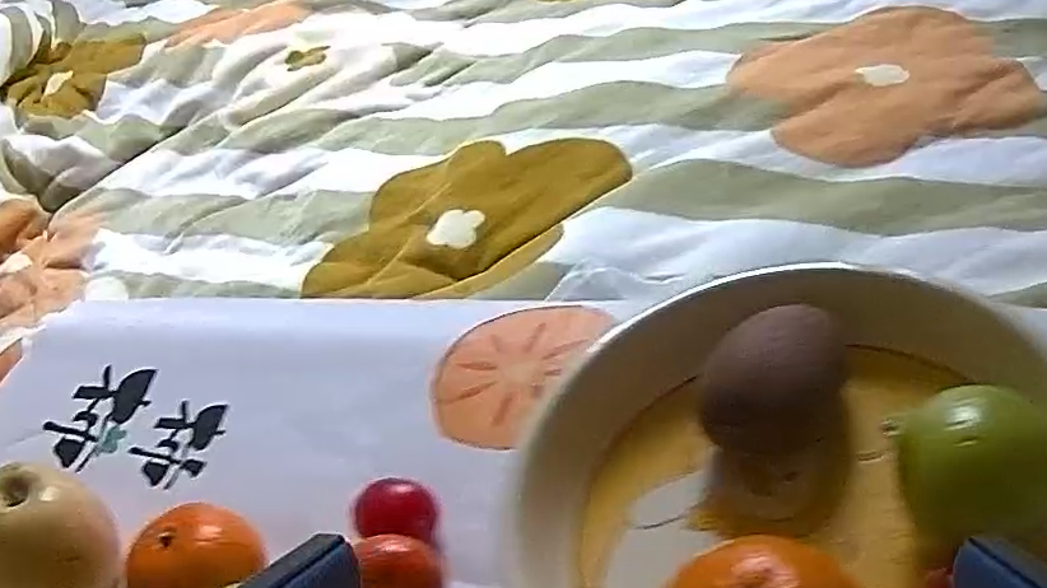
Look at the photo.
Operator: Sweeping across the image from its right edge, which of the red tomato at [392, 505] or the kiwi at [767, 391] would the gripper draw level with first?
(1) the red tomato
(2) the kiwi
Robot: (2)
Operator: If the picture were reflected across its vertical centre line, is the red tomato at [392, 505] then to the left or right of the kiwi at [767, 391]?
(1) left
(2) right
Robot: (2)
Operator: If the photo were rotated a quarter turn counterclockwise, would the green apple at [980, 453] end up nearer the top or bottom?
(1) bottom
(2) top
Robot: (2)
